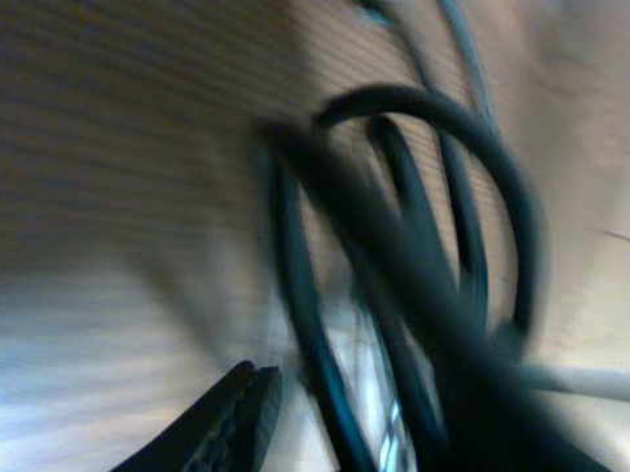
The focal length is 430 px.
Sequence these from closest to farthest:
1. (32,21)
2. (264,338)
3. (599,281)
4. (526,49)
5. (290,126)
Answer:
(32,21)
(290,126)
(264,338)
(526,49)
(599,281)

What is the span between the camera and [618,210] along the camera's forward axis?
26.07 inches

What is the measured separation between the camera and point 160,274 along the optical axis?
0.12 m

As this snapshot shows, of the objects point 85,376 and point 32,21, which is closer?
point 32,21

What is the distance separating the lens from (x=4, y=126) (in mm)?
87

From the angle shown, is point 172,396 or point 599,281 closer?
point 172,396

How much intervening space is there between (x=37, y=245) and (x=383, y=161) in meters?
0.11

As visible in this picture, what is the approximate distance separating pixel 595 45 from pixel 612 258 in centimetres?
47.3

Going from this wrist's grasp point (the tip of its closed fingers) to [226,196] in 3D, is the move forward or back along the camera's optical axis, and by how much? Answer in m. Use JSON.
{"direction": "forward", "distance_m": 0.032}

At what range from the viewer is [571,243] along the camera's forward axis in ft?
1.58

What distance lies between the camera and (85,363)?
0.11m

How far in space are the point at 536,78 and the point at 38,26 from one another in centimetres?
27.1

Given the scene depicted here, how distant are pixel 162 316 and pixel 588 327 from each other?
30.29 inches

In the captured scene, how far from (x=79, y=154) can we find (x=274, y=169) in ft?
0.18

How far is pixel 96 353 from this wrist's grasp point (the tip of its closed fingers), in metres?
0.07

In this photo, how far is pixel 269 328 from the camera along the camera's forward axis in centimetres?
15.7

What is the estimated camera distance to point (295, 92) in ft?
0.44

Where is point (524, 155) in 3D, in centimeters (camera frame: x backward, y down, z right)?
(-28.5, -5.7, 14.7)

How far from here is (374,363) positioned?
0.20 meters

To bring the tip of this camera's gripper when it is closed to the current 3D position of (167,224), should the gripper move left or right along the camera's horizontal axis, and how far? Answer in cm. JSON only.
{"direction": "left", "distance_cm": 4.7}

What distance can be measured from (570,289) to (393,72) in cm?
53.4

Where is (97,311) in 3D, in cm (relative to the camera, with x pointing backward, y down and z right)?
(-11.1, 1.9, -5.4)

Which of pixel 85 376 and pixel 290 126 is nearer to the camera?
pixel 85 376

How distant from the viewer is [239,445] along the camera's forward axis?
82 mm

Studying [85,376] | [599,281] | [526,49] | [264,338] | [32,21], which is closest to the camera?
[32,21]

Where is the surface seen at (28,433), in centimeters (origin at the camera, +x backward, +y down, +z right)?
(-10.8, 4.7, -6.8)

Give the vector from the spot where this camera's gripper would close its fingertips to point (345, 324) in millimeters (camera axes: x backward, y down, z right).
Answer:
(-89, 5, 5)
